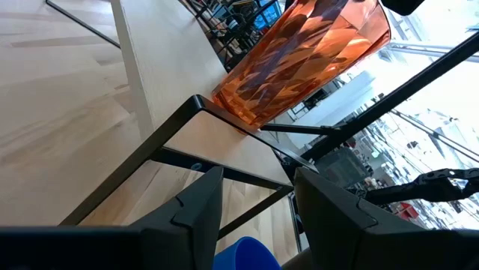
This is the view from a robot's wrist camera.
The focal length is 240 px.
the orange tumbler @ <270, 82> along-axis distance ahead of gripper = 5.2 inches
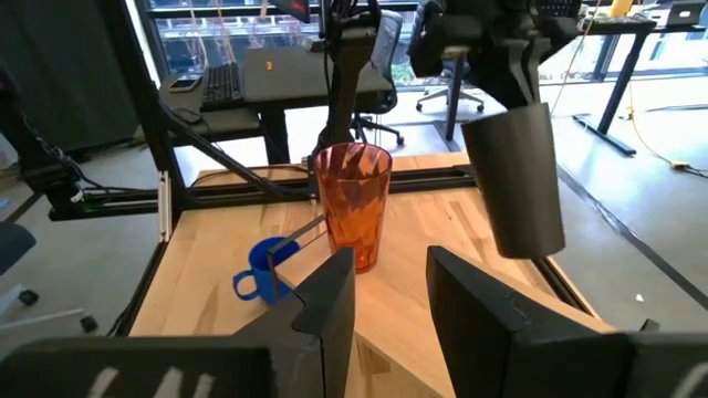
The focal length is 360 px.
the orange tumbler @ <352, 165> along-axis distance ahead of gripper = 13.6 inches
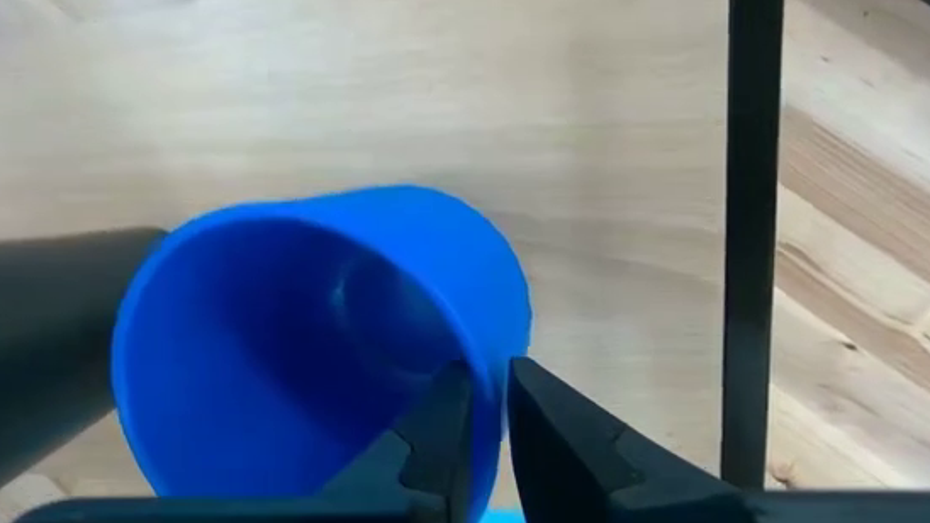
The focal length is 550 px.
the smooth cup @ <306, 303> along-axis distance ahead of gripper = 2.2 inches
